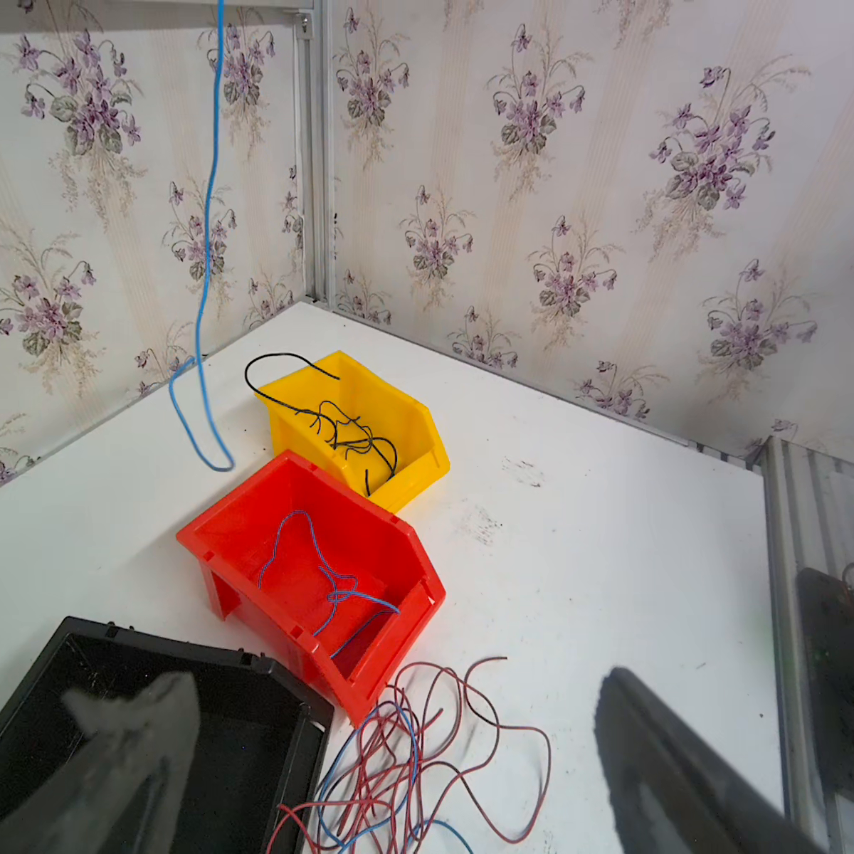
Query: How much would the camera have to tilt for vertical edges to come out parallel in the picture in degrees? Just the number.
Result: 40
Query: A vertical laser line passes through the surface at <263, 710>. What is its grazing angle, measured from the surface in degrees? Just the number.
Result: 3
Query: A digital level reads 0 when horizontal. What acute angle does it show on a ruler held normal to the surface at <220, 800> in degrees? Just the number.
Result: 90
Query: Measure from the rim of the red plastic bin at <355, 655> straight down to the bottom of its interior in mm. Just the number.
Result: 75
